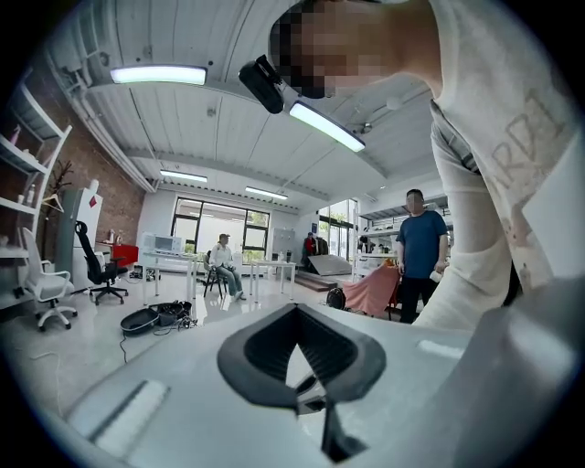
Operator: Estimate the camera's range to the spot at (200, 213). Reply in plain English.
Robot: Relative to the camera, the spot at (200, 213) sits at a depth of 4.32 metres.
Operator: What's the straight distance from the spot at (200, 213) over to the spot at (388, 300)? Reply in plain English.
Robot: In the real scene, the spot at (200, 213) and the spot at (388, 300) are separated by 5.54 metres, point to point.
Operator: Looking at this photo, what's the depth of the spot at (340, 232)? Reply in plain English.
Robot: The distance from the camera to the spot at (340, 232) comes out to 6.60 metres.
Operator: I want to know how far the spot at (232, 228) is from the camera. Reply in plain English.
Robot: From where the picture was taken, the spot at (232, 228) is about 4.84 metres away.
Operator: Does the gap between the lens and the spot at (388, 300) exceed 2 metres? True or false?
Robot: False
Operator: Camera distance of the spot at (261, 263)? Reply in plain English.
Robot: The depth at the spot at (261, 263) is 2.37 metres.
Operator: Find the depth of the spot at (381, 168). Reply in plain English.
Robot: The z-distance from the camera to the spot at (381, 168) is 2.55 metres.
Operator: is the spot at (260, 232) further away than 10 metres from cam
True or false?
Robot: False
